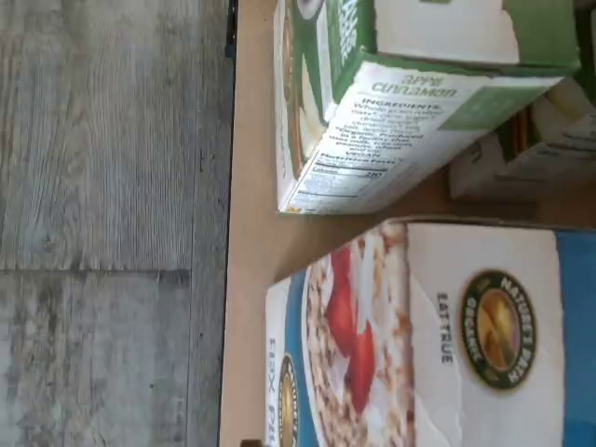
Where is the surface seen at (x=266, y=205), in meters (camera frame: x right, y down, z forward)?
(-0.024, -0.018, 0.349)

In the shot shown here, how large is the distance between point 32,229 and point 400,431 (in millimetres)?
353

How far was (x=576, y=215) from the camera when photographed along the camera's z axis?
0.376 metres

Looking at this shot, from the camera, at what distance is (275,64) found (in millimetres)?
350

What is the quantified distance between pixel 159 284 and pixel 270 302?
12.9 centimetres

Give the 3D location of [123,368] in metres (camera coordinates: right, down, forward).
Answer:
(-0.128, 0.094, 0.395)

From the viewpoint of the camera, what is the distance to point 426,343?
0.446ft

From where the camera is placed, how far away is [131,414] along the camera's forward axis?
15.34 inches

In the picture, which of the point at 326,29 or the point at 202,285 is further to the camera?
the point at 202,285

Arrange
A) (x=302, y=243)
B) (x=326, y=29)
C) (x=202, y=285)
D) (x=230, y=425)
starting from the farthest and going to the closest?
(x=202, y=285), (x=302, y=243), (x=230, y=425), (x=326, y=29)

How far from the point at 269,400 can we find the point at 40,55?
1.043 feet

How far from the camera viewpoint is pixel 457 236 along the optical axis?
5.65 inches

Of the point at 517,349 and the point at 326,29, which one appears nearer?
the point at 517,349

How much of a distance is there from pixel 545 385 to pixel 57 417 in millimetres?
344

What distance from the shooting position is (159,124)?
1.421 ft

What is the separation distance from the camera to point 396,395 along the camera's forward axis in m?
0.135

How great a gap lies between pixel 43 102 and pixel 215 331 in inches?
8.47

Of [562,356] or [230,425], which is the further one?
[230,425]

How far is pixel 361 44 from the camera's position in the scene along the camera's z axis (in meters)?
0.150

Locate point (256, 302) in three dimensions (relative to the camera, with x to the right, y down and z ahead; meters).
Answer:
(-0.030, 0.041, 0.338)

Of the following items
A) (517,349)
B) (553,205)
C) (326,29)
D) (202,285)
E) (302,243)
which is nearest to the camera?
(517,349)

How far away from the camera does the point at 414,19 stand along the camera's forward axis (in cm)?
15.4
